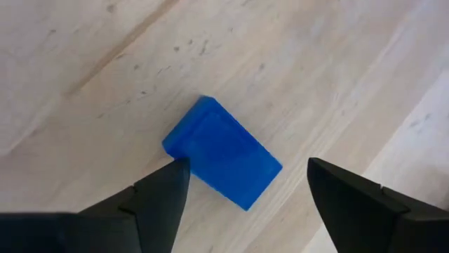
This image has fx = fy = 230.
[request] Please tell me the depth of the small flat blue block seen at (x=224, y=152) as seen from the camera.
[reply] 11.9 cm
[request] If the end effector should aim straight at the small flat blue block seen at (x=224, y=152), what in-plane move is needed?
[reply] 1.1 cm to the left, 0.2 cm up
